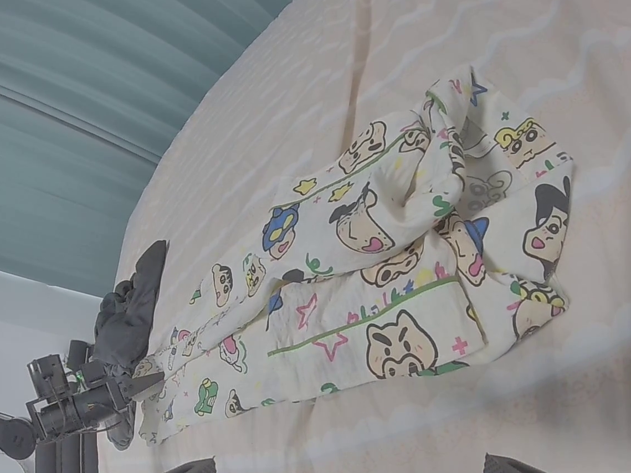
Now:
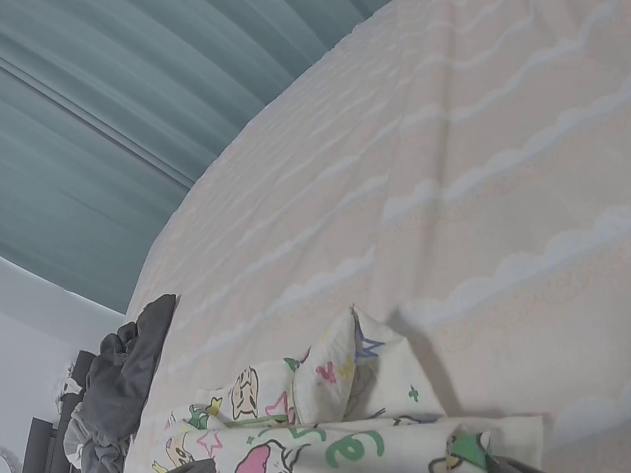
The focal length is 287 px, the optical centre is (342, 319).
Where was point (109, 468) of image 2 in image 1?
[125, 391]
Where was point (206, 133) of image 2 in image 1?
[169, 111]
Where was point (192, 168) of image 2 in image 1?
[159, 145]
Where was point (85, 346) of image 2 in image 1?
[75, 336]
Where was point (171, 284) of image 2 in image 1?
[159, 237]
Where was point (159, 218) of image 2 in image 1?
[133, 198]
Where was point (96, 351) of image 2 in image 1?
[88, 338]
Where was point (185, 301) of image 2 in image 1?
[175, 242]
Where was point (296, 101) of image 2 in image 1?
[249, 71]
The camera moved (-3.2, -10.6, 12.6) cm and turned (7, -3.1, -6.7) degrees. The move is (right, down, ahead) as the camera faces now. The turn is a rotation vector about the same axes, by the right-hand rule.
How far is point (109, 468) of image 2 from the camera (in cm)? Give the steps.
Match in image 1: (125, 391)
Lens distortion: too large to triangulate
Depth by eye: about 39.9 cm
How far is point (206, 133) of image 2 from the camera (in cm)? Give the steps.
Match in image 1: (169, 111)
Lens distortion: too large to triangulate
Depth by eye: about 124.5 cm
